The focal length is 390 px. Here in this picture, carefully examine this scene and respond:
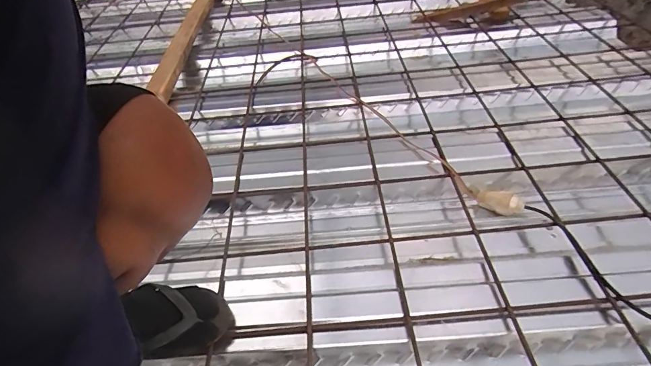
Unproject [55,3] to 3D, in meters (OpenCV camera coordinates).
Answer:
(-0.143, -0.095, 0.203)

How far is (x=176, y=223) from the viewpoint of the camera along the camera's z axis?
311 mm

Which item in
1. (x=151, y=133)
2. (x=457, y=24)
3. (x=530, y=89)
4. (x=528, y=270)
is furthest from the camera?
(x=457, y=24)

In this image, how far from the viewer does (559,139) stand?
0.885 metres

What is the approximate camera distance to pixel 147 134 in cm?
27.9

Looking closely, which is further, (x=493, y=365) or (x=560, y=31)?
(x=560, y=31)

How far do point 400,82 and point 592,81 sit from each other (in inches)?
20.88

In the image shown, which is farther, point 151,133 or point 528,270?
point 528,270

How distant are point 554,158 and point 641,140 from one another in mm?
206

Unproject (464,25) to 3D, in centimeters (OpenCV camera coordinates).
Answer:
(56.3, -63.9, 158.0)

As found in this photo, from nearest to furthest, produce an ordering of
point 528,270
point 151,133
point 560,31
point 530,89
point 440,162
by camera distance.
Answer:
point 151,133 → point 528,270 → point 440,162 → point 530,89 → point 560,31

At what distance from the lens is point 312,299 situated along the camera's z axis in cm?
64.4

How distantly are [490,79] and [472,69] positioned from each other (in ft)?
0.271

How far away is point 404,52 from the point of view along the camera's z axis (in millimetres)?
1477

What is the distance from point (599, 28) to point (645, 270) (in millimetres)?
1071

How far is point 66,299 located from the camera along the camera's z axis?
0.758 ft

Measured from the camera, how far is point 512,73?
1192 mm

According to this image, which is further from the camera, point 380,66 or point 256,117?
point 380,66

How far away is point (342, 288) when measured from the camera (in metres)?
0.671

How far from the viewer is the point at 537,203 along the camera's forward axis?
2.677 feet

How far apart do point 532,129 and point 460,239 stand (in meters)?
0.366

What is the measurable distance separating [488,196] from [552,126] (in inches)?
12.48

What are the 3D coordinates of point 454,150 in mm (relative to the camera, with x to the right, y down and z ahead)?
(306, -78, 926)
